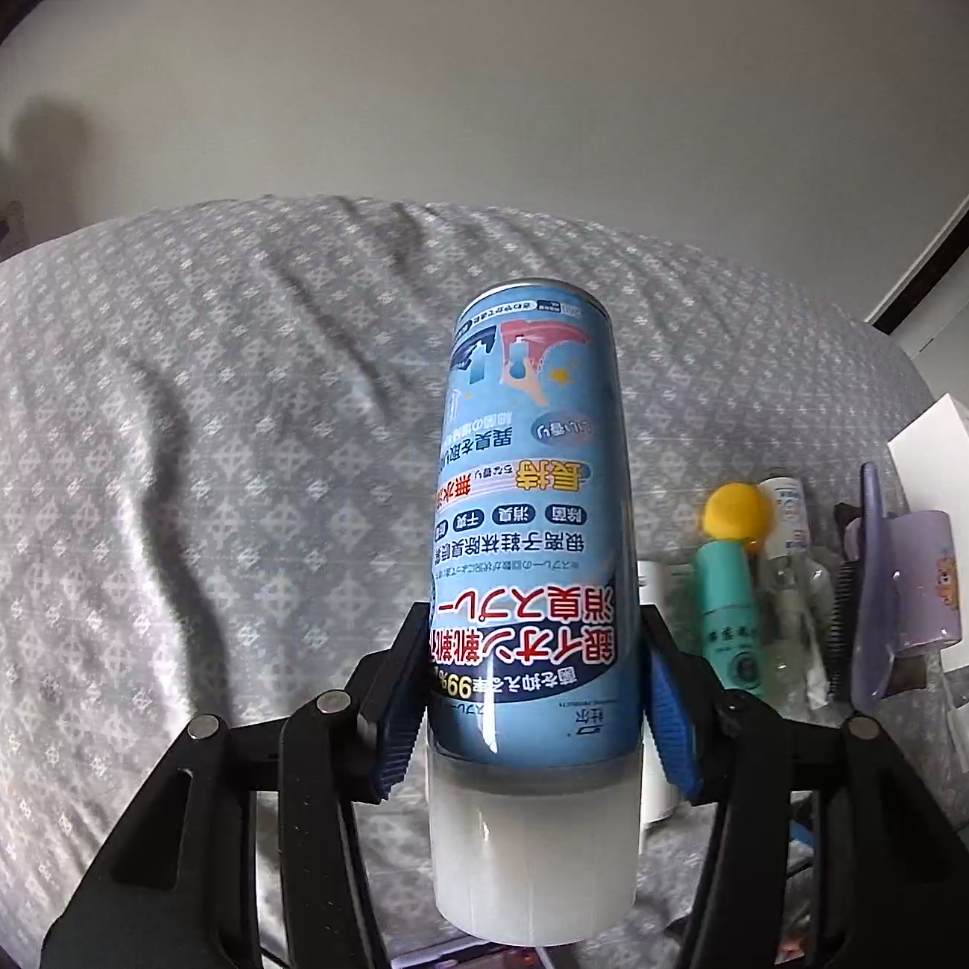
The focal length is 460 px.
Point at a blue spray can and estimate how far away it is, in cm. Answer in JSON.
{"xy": [534, 624], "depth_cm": 9.3}
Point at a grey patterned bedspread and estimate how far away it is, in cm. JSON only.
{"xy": [190, 411], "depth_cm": 22.0}
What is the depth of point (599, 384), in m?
0.120
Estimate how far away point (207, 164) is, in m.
0.594
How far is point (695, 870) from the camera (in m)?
0.181
